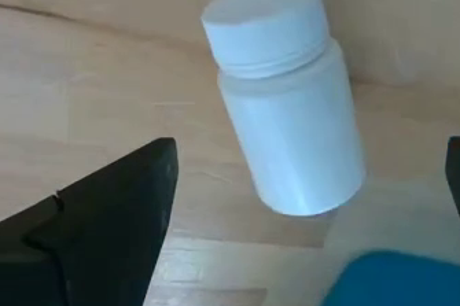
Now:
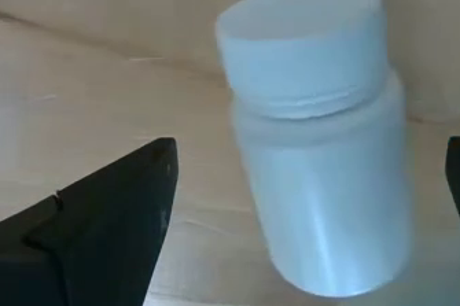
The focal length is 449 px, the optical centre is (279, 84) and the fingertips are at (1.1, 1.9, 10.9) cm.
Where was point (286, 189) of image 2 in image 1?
[260, 131]
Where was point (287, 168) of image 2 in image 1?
[258, 114]
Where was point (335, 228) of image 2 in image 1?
[297, 159]
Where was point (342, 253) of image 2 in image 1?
[307, 179]
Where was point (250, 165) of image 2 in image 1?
[234, 116]
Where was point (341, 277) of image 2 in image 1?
[308, 199]
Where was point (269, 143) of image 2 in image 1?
[244, 97]
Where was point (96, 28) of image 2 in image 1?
[120, 20]
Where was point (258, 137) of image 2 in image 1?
[237, 94]
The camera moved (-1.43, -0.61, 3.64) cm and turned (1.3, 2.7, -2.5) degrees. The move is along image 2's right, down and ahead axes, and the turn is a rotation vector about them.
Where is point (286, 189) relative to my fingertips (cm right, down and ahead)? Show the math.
Same point in image 1: (260, 131)
Lens distortion: small
With the camera's turn undone = (260, 131) rotated by (-1.3, -2.7, 2.5) degrees = (236, 140)
Disparity in x = 236 − 286 = -50 px
Pixels from centre = 236 − 279 = -43 px
Depth = (focal length × move right − pixels from centre × move ahead) ÷ disparity = (449 × (-1.43) − (-43) × 3.64) ÷ (-50) = (-642.07 − (-156.52)) ÷ (-50) = -485.55 ÷ (-50) = 9.7 cm
Right of the camera = (x − centre x) × depth ÷ focal length = (286 − 279) × 9.7 ÷ 449 = 0.2 cm
Down from the camera = (y − centre y) × depth ÷ focal length = (189 − 84) × 9.7 ÷ 449 = 2.3 cm
From the fingertips = (right, down, depth) − fingertips = (0.2, 2.3, 9.7) − (1.1, 1.9, 10.9) = (-0.9, 0.4, -1.2) cm
Between the fingers? yes
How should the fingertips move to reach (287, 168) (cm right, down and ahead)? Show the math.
Same point in image 1: (258, 114)
Lens distortion: small
With the camera's turn undone = (258, 114) rotated by (-1.3, -2.7, 2.5) degrees = (235, 123)
Disparity in x = 235 − 287 = -52 px
Pixels from centre = 235 − 279 = -44 px
Depth = (focal length × move right − pixels from centre × move ahead) ÷ disparity = (449 × (-1.43) − (-44) × 3.64) ÷ (-52) = (-642.07 − (-160.16)) ÷ (-52) = -481.91 ÷ (-52) = 9.3 cm
Right of the camera = (x − centre x) × depth ÷ focal length = (287 − 279) × 9.3 ÷ 449 = 0.2 cm
Down from the camera = (y − centre y) × depth ÷ focal length = (168 − 84) × 9.3 ÷ 449 = 1.7 cm
From the fingertips = (right, down, depth) − fingertips = (0.2, 1.7, 9.3) − (1.1, 1.9, 10.9) = (-0.9, -0.2, -1.6) cm
Between the fingers? yes
